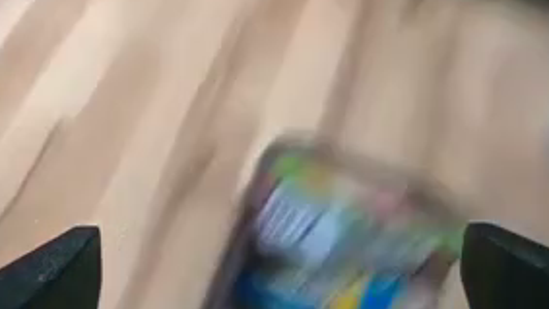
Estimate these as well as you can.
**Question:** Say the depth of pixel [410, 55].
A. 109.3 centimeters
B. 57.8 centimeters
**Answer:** B

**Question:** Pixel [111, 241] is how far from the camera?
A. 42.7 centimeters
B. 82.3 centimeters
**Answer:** A

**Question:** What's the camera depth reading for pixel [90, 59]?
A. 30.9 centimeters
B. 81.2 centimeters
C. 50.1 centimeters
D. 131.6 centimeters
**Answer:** C

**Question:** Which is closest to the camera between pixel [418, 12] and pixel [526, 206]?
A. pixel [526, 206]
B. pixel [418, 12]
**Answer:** A

